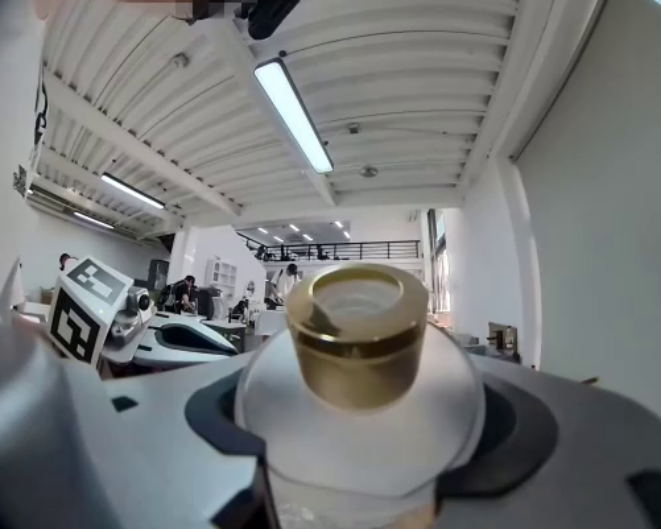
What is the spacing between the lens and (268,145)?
2.126 m

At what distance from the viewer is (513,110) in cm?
92.2

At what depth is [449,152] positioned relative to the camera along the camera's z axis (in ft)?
6.162

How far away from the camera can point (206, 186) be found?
2.966 m

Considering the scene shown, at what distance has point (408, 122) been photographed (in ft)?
5.191

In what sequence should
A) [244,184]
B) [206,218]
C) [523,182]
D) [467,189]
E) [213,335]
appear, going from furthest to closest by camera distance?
[206,218], [244,184], [467,189], [523,182], [213,335]

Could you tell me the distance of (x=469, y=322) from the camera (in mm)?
2455

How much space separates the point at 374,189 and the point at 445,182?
3.545 ft

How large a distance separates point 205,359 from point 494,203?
93.12 inches

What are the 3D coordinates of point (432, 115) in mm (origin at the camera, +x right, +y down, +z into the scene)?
(914, -1418, 1446)

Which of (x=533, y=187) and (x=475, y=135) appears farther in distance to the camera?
(x=475, y=135)

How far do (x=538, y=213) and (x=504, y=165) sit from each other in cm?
62.2

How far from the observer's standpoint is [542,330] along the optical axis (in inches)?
40.29

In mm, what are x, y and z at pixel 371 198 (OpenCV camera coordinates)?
(609, -1010, 2903)

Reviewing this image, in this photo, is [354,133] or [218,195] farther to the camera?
[218,195]

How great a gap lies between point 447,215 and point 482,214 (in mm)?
1688

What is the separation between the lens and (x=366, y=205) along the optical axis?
292.2 cm

